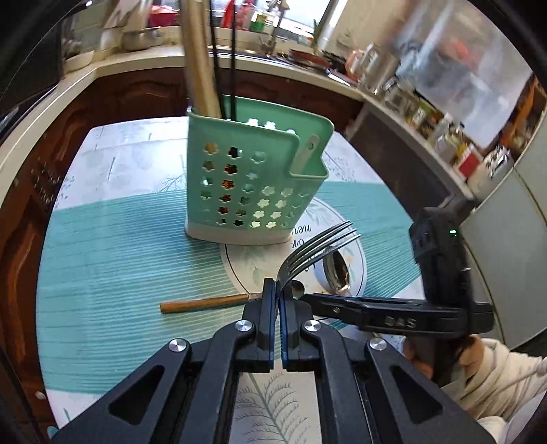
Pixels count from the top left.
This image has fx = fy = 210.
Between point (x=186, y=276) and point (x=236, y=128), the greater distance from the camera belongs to point (x=186, y=276).
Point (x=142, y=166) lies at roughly 26 centimeters from the camera.
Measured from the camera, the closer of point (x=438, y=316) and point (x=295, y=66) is point (x=438, y=316).
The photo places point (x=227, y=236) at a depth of 21 centimeters.
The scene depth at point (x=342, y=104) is 78 centimeters.
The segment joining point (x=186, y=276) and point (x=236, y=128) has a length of 14 centimeters.
